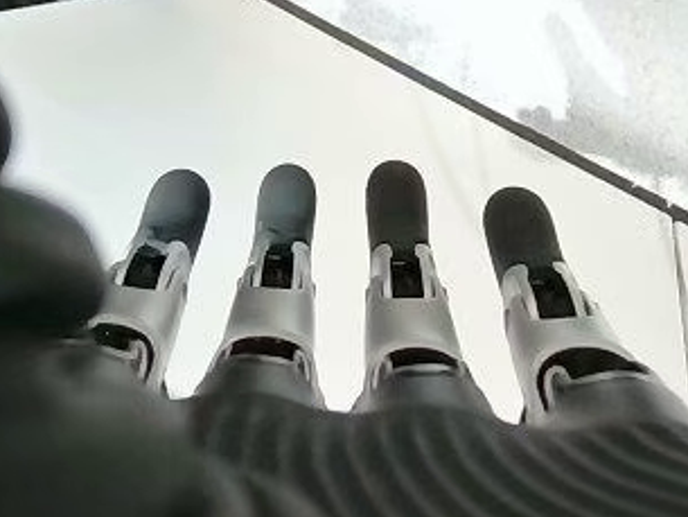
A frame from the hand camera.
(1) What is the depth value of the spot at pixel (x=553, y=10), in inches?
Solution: Around 21.4 inches.
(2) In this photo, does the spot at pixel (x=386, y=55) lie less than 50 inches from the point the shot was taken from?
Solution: Yes.
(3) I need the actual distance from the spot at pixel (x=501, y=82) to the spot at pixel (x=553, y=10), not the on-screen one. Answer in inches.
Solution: My estimate is 2.6 inches.
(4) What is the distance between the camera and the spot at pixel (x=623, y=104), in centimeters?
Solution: I'd estimate 55.2 centimeters.
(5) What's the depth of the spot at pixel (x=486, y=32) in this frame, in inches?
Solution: Estimated at 22.3 inches.
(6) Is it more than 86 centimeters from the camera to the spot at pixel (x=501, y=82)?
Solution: No.
